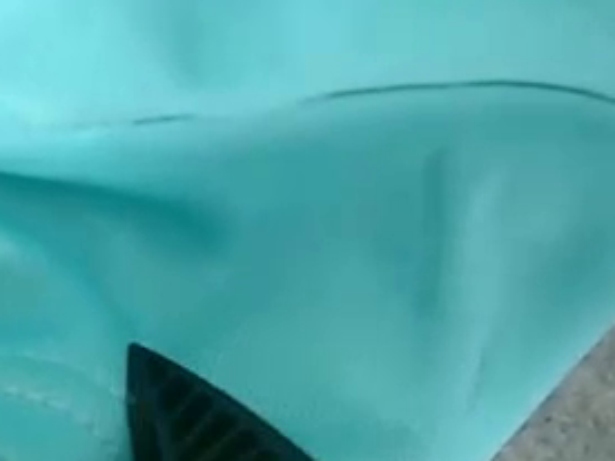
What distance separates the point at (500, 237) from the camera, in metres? Approx. 0.140 metres.
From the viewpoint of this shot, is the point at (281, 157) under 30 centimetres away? Yes.
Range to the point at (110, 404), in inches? Approx. 4.6 inches.
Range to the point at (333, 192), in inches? Approx. 5.4 inches.
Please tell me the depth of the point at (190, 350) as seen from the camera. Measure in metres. Approx. 0.138 metres.
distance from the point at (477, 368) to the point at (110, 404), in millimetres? Approx. 55 millimetres.
